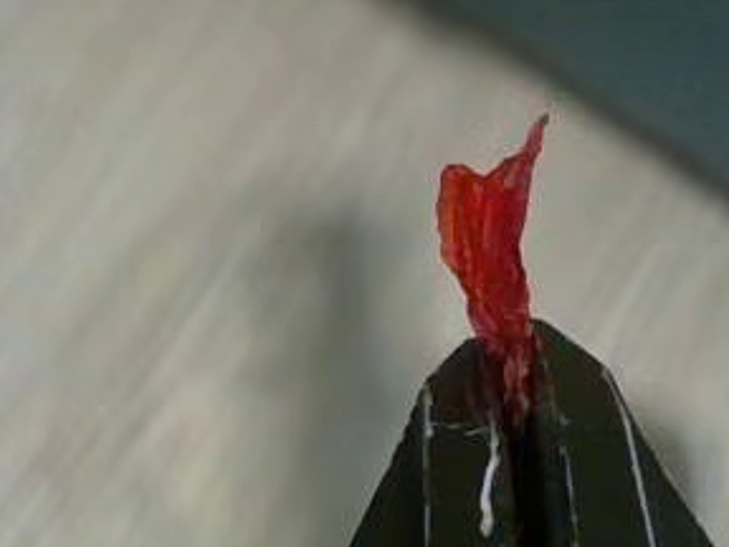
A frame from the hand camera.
If you stretched a string from the spot at pixel (563, 414) straight to the spot at pixel (49, 36), how long would it be? Answer in cm. Leave out the unit. Answer: 61
Distance from camera to the spot at pixel (26, 56): does it exceed 40 centimeters? (Y/N) Answer: Y
Between the spot at pixel (307, 49) and the spot at pixel (26, 56), how far is it? Answer in cm. Leave out the unit. Answer: 18
Looking at this photo, what's the depth of the spot at pixel (489, 39)? Answer in cm. Leave out the unit. Answer: 57
